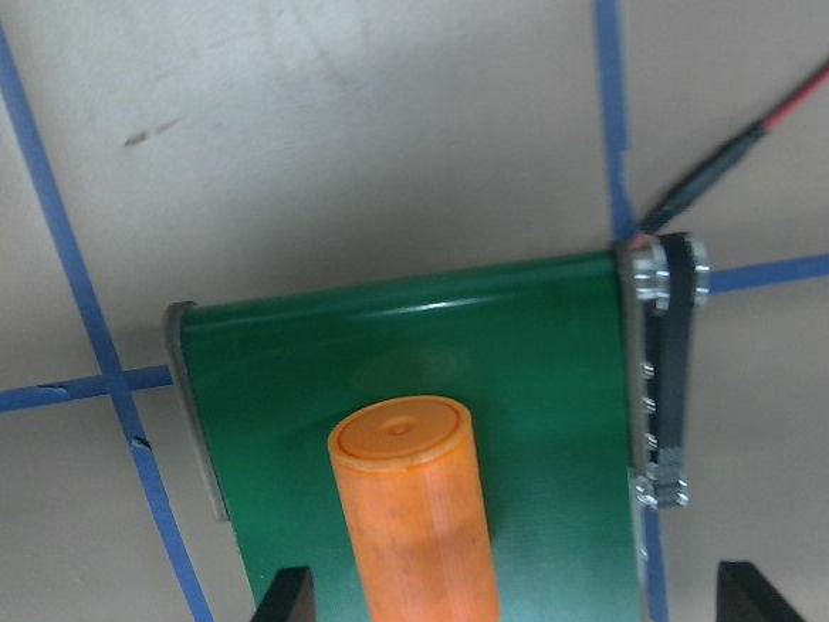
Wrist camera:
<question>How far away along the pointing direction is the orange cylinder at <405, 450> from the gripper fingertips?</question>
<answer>The axial distance from the jaws to the orange cylinder at <405, 450> is 3.4 cm.</answer>
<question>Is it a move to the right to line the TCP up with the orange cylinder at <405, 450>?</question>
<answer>No</answer>
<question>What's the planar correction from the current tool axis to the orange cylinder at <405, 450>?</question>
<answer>The in-plane displacement from the gripper axis to the orange cylinder at <405, 450> amounts to 2.8 cm to the left and 2.2 cm up.</answer>
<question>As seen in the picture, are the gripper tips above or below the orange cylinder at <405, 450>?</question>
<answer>In the picture, the gripper tips are below the orange cylinder at <405, 450>.</answer>
